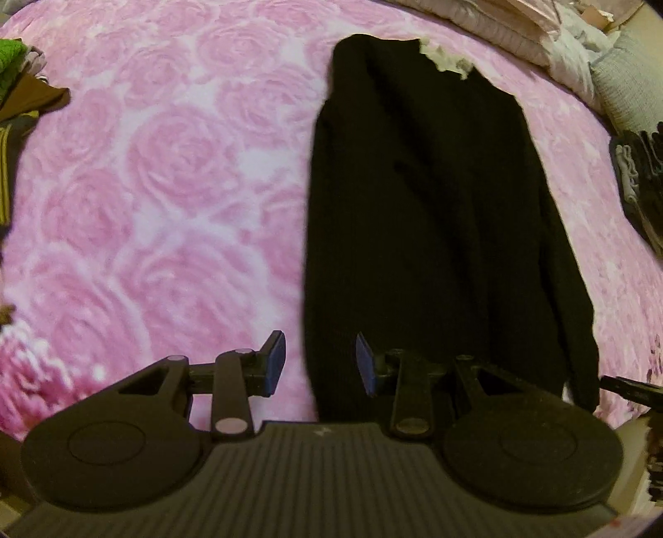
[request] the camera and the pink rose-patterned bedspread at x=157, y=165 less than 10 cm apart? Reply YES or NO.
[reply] NO
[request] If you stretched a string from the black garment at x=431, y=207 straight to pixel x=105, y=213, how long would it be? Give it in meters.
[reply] 0.329 m
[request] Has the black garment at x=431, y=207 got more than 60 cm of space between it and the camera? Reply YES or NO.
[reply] NO
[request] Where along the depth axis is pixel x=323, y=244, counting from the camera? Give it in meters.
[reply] 0.270 m
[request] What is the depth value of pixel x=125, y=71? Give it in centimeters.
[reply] 29.2 cm
